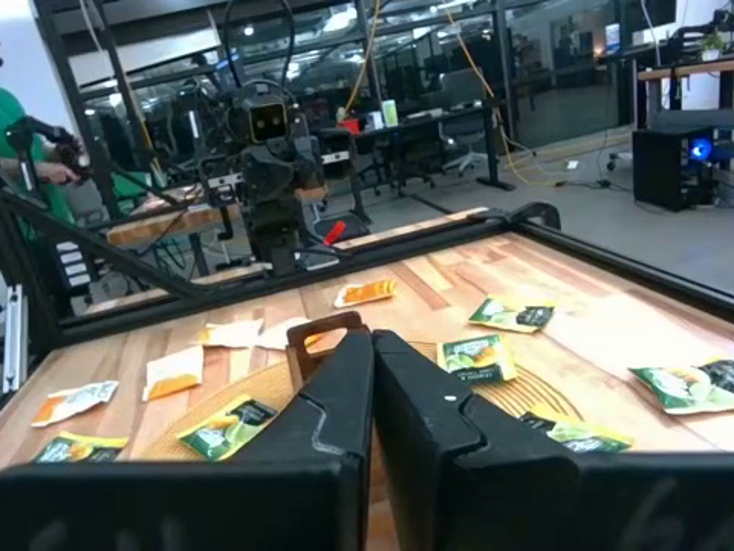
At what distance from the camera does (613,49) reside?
4.27 meters

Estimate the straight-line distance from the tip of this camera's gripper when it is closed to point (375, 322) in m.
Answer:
0.48

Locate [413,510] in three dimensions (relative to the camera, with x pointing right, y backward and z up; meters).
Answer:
(0.007, -0.076, -0.035)

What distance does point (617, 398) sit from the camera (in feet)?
1.27

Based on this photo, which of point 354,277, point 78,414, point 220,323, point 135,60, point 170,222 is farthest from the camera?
point 135,60

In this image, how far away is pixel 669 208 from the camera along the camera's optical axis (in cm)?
335.1

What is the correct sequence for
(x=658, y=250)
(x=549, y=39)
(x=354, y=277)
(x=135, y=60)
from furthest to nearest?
(x=549, y=39) → (x=135, y=60) → (x=658, y=250) → (x=354, y=277)

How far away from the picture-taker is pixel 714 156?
3.17 meters

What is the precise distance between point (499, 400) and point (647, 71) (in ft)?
12.88

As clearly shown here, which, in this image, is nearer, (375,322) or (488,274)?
(375,322)

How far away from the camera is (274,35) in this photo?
14.881ft

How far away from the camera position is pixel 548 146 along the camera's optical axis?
17.739 ft

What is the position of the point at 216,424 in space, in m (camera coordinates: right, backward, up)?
(-0.134, -0.435, -0.133)

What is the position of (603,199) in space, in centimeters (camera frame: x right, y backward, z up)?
(175.8, -383.6, 56.7)

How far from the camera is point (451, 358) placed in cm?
47.0

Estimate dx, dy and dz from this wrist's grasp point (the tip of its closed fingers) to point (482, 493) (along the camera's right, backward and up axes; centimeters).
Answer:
(0.9, 5.9, -0.4)

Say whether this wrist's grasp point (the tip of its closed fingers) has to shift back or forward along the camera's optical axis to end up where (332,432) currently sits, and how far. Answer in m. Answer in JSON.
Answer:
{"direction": "back", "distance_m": 0.046}

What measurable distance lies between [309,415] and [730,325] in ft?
1.64

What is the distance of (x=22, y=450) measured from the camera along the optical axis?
455 millimetres

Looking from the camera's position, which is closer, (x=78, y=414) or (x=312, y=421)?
(x=312, y=421)

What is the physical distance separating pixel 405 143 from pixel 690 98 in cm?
238.5

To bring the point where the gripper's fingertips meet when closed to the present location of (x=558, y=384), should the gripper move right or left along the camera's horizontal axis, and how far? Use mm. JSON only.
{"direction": "right", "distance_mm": 152}

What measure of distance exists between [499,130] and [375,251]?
4.89 meters

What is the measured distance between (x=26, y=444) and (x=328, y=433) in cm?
54.1

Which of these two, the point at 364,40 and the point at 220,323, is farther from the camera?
the point at 364,40

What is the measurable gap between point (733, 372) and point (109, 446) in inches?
20.27

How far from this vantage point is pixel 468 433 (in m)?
0.06
